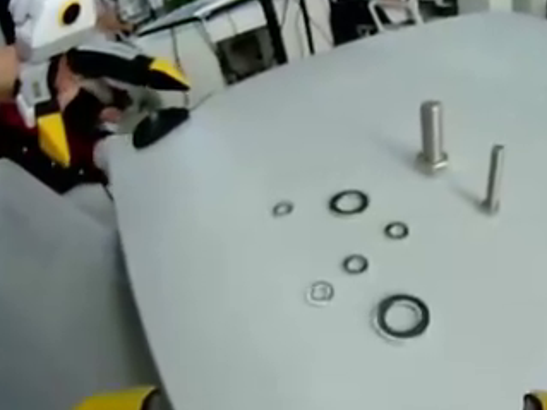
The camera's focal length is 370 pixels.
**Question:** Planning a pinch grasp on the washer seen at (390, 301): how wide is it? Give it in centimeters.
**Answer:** Probably around 3.5 centimeters.

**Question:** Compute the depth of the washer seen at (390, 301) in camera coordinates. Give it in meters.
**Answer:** About 0.234 meters from the camera.

